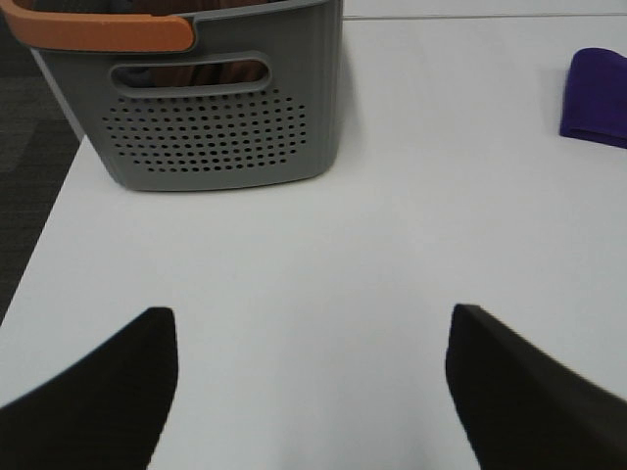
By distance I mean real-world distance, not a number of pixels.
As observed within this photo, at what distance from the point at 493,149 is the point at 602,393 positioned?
1.531ft

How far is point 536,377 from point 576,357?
13.24 inches

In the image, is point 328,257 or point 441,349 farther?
point 328,257

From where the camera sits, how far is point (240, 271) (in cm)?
42.2

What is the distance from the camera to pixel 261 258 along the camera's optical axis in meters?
0.43

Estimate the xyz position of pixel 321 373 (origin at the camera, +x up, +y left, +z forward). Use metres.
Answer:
(-0.120, -0.008, 0.363)

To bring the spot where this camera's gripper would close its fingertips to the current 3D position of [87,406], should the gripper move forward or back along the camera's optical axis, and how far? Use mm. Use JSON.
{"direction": "back", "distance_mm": 45}

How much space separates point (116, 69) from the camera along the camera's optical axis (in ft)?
1.18

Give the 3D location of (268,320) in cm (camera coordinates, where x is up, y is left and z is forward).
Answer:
(-8.7, 3.5, 39.1)

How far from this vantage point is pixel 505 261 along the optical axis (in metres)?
0.42

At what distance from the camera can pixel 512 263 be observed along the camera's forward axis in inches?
16.64

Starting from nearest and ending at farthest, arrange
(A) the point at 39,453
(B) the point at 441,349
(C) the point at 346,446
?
(A) the point at 39,453 → (C) the point at 346,446 → (B) the point at 441,349

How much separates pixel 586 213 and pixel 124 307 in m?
0.42

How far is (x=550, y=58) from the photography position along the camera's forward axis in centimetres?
61.6

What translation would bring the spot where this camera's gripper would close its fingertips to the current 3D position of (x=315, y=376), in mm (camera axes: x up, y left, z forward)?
(-90, -3, 241)

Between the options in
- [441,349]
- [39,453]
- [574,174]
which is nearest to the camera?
[39,453]

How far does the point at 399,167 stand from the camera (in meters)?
0.50

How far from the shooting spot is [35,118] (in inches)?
69.91

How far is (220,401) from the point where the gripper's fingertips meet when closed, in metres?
0.26

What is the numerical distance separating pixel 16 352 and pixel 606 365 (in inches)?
17.70

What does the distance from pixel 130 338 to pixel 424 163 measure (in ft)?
1.44

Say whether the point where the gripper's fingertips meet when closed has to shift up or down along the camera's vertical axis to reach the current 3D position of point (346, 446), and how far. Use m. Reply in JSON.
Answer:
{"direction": "down", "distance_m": 0.126}

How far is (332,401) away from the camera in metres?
0.35

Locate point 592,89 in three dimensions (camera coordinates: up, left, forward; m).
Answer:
(0.142, -0.320, 0.557)

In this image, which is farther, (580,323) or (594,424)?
(580,323)

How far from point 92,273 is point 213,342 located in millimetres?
130

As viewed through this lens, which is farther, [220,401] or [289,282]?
[289,282]
